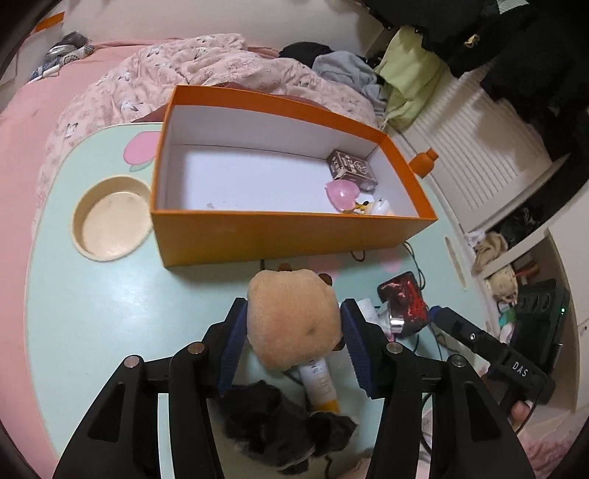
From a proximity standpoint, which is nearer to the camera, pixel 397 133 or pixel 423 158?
pixel 423 158

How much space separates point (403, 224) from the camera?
183 mm

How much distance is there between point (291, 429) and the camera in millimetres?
86

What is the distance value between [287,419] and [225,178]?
7.64 inches

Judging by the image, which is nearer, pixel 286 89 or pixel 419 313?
pixel 419 313

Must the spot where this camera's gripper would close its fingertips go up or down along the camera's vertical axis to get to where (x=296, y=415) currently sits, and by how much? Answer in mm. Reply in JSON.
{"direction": "down", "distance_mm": 55}

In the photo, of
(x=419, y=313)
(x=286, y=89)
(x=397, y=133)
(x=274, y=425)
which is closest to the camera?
(x=274, y=425)

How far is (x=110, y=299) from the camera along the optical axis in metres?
0.118

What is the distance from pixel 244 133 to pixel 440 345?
0.332 meters

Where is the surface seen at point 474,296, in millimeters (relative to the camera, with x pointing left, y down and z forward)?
(-341, 97, 313)

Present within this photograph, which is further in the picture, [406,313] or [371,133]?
[371,133]

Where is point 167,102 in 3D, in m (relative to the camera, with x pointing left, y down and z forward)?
(0.284, -0.324, 0.391)

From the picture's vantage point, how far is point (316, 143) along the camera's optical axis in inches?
9.61

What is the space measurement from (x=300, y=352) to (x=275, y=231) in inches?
2.80

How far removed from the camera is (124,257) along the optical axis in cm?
13.6

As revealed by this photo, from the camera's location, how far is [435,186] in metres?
0.712

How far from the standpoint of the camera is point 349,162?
0.836 feet

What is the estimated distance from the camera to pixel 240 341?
95 mm

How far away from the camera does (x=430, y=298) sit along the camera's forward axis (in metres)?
0.249

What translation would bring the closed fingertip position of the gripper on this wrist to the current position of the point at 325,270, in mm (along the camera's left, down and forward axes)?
(-31, -11, 72)

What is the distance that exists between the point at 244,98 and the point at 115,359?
0.230m

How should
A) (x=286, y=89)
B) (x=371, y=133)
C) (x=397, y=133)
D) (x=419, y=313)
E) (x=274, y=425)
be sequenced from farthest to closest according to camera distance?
(x=397, y=133)
(x=286, y=89)
(x=371, y=133)
(x=419, y=313)
(x=274, y=425)

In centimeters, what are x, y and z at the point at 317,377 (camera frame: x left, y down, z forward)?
(-1.8, 8.9, 13.4)

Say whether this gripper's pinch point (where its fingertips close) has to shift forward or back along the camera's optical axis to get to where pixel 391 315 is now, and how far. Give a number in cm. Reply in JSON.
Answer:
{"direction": "forward", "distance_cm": 4.9}

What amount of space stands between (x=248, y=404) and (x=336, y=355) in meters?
0.094

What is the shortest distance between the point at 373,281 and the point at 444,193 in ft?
2.354

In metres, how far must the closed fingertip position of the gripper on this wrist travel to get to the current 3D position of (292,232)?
0.044
